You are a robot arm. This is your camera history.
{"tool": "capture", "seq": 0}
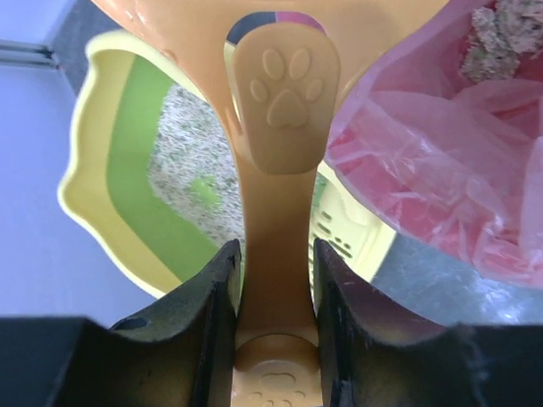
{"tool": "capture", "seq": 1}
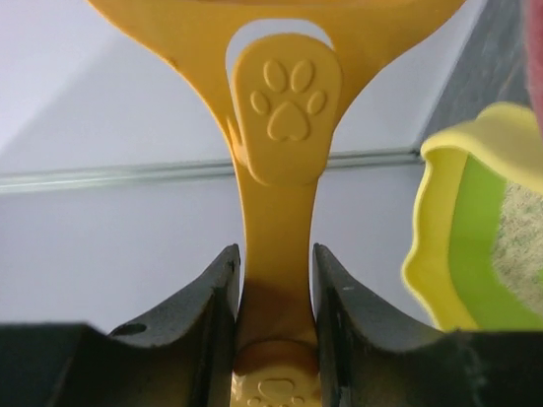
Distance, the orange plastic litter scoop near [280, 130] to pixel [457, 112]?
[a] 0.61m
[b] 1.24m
a
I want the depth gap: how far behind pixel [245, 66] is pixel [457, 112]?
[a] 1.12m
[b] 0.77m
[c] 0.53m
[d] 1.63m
c
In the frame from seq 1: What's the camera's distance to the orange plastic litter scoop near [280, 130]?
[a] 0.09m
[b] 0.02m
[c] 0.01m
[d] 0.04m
a
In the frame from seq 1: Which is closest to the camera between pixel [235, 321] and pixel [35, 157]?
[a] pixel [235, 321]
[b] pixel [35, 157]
a
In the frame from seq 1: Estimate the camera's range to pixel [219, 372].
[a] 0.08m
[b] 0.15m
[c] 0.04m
a
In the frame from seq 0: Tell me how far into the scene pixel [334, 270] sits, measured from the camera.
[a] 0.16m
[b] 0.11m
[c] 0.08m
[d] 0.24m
b
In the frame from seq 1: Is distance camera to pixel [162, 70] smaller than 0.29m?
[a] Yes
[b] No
b
